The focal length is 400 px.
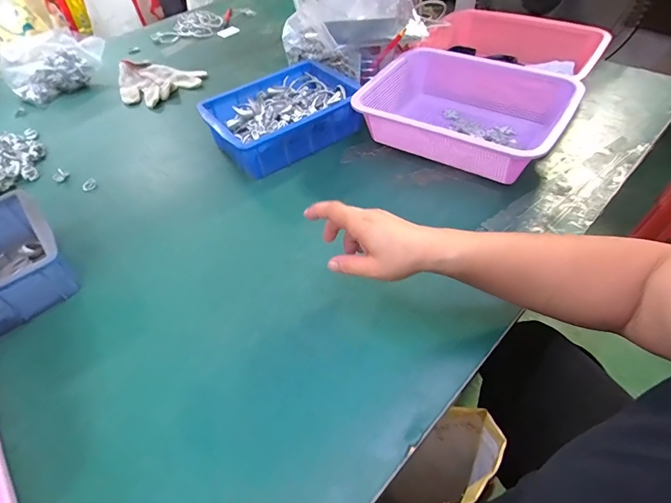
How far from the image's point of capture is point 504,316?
43.7 cm

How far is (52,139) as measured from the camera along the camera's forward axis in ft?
2.498

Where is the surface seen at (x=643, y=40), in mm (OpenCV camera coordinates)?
(1344, -923, 1722)

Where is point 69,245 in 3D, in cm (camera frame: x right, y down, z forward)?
(-38.8, -0.9, 58.4)

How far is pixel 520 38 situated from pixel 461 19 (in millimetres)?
135

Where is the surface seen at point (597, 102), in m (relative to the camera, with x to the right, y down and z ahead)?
(0.474, -0.270, 0.715)

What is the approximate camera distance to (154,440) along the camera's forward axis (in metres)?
0.389

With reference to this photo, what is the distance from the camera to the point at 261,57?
0.917m

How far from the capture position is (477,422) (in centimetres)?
53.0

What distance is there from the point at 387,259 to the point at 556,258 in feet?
0.505

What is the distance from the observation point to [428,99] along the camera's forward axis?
29.19 inches

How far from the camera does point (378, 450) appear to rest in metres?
0.367

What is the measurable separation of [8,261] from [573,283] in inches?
27.21

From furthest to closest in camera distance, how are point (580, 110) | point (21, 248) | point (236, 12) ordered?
point (236, 12) > point (580, 110) > point (21, 248)

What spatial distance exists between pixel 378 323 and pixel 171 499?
0.256 meters

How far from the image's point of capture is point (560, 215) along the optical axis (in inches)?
21.07

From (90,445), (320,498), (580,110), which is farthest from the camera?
(580,110)

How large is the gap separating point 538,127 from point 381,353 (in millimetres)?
481

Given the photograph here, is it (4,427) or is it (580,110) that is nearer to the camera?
(4,427)

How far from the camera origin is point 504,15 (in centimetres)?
79.3

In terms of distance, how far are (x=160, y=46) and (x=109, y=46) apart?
13.9cm

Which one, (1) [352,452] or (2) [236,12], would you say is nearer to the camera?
(1) [352,452]

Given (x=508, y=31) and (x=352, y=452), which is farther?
(x=508, y=31)
